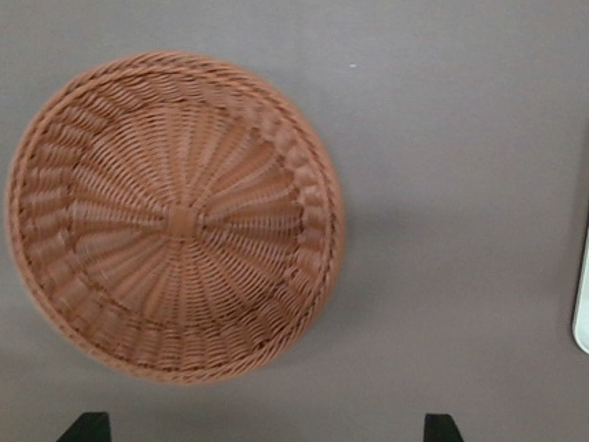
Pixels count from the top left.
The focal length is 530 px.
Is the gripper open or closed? It's open
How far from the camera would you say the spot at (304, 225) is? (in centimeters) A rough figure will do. About 50 cm.
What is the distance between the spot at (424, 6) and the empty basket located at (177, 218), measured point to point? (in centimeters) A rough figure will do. 30 cm or so.
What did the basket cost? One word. Unknown
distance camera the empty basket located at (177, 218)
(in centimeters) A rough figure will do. I'd estimate 50 cm.
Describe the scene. A round, brown woven basket sits empty on a plain grey surface, seen from above. Two dark gripper fingertips show at the bottom edge, spread apart. Part of a pale object with a rounded corner is visible at the right edge.
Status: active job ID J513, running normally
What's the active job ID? J513
